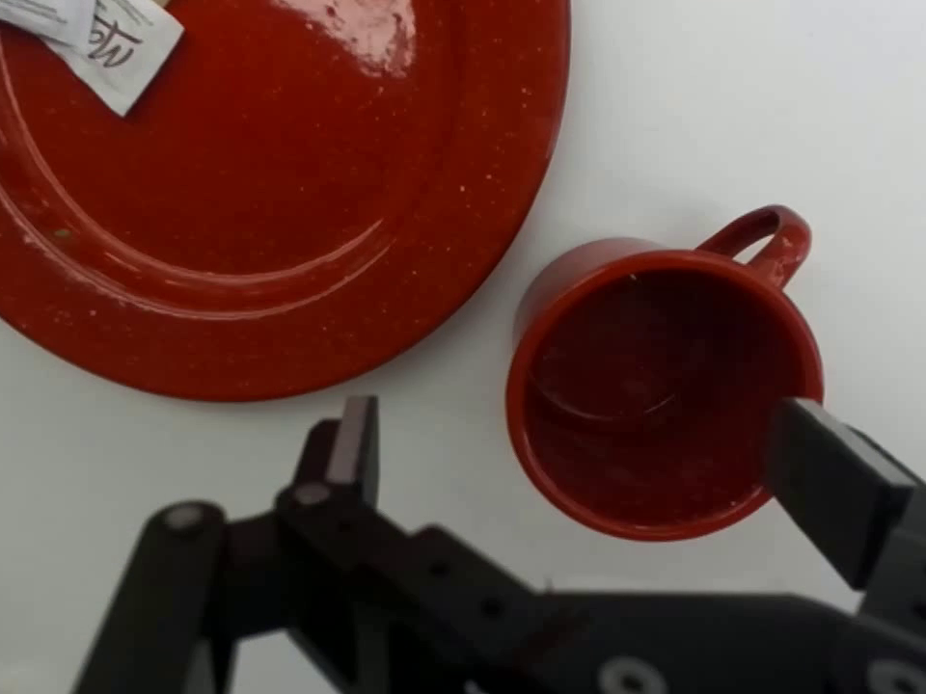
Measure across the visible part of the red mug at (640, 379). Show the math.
Real size: about 8.8 cm
Edges: (507, 391), (820, 364)
Size in pixels = sqrt((820 - 507)^2 + (391 - 364)^2) = 314 px
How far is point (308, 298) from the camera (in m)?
0.290
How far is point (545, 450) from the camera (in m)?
0.240
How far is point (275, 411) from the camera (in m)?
0.312
